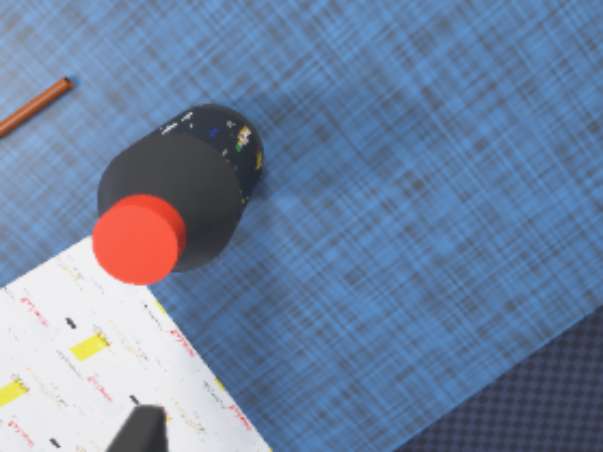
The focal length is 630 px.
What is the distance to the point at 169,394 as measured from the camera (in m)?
0.419

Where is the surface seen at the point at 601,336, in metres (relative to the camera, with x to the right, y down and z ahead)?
(0.633, 0.232, 1.274)

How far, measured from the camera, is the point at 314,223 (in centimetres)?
37.5

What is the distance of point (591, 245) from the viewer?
37.0cm

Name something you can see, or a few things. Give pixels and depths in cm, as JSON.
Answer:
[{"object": "bottle", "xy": [176, 195], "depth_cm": 24.2}]

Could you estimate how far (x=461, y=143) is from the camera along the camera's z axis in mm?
355

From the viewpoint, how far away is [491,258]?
0.376 m

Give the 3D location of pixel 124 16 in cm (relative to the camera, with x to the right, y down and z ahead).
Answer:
(-9.4, -11.2, 34.3)

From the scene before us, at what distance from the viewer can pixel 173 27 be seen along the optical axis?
1.127 feet

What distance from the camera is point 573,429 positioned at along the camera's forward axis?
4.431 ft

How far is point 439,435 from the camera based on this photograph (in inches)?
54.05

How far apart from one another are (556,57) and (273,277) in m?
0.208
